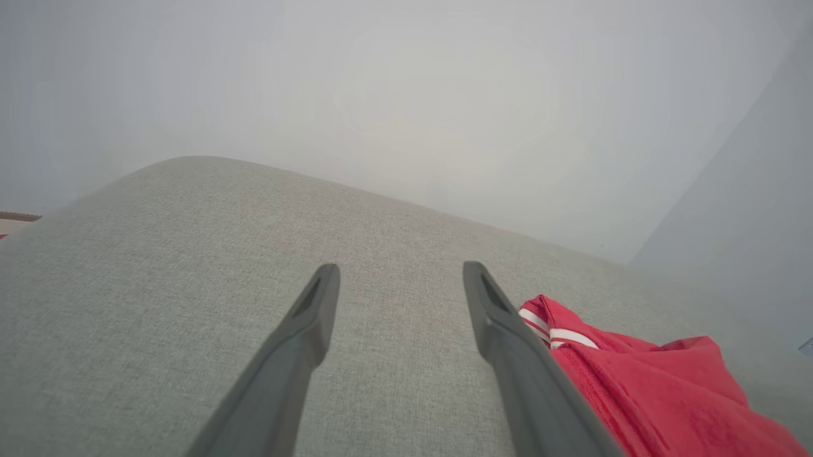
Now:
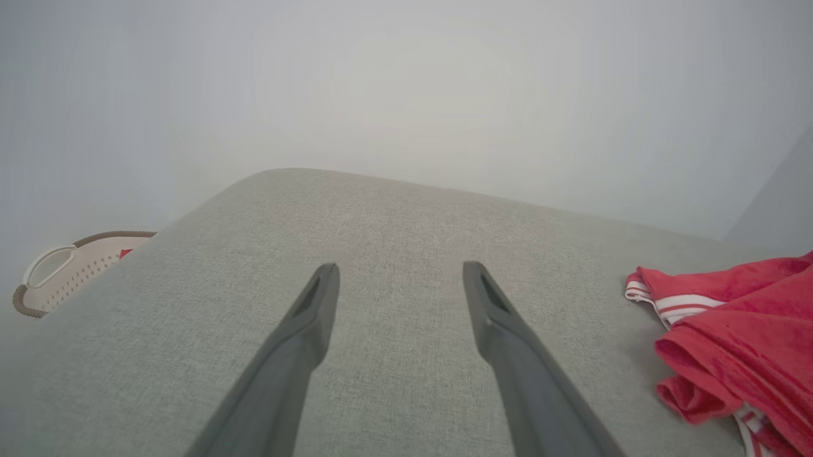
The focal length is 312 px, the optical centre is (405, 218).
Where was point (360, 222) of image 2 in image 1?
[287, 227]
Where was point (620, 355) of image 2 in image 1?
hidden
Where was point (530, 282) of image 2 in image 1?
[460, 302]
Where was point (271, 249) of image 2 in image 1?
[176, 252]
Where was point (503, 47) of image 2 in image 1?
[451, 63]
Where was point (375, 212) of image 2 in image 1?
[306, 217]
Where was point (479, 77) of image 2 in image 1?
[427, 88]
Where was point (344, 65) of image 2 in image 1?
[287, 53]
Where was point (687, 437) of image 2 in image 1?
out of view
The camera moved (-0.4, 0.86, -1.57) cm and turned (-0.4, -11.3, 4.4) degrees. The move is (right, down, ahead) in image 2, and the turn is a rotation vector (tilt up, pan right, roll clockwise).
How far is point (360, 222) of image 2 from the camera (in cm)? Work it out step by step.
In image 1: (287, 227)
Lens distortion: small
Corrected for the turn = (287, 227) rotated by (0.4, 11.3, -4.4) degrees = (354, 231)
Shift in y = 231 - 222 = 9 px, too small to triangulate
Depth ≈ 34.2 cm
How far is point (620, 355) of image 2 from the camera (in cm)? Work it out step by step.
In image 1: hidden, so can't triangulate
Depth ≈ 22.2 cm
